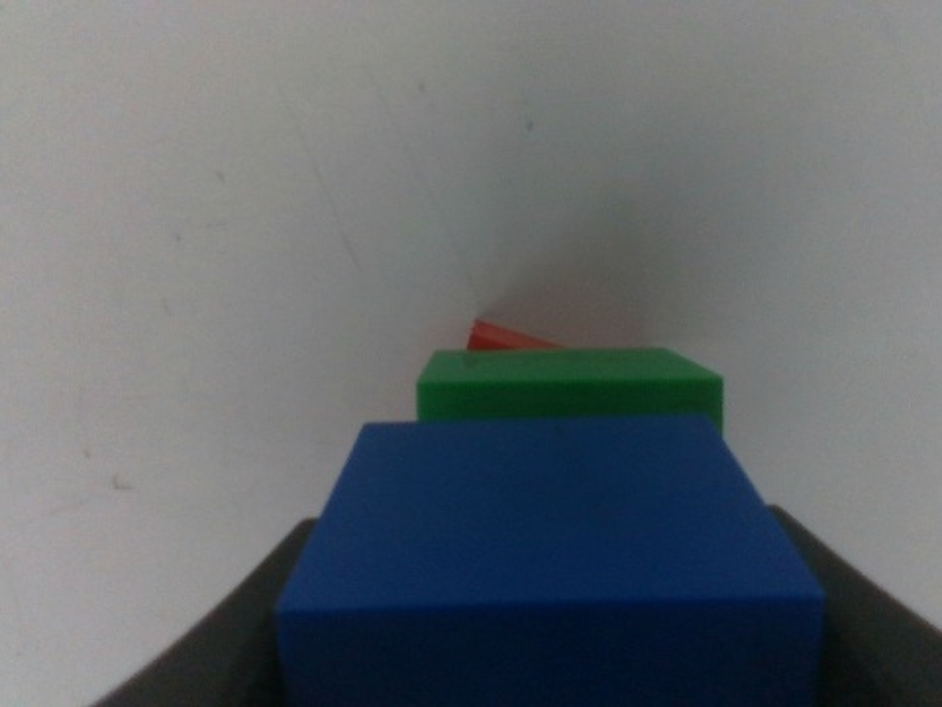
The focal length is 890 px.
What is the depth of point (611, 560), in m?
0.092
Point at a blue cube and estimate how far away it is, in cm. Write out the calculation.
Pixel: (550, 554)
Edge pixels: (299, 562), (801, 560)
Span in pixels = sqrt((801 - 299)**2 + (562 - 560)**2) = 502 px
Physical span ~ 5.5 cm
Depth = focal length * physical span / span in pixels = 890 * 5.5 / 502 = 9.8 cm
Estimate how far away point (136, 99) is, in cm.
22.9
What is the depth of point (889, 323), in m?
0.239
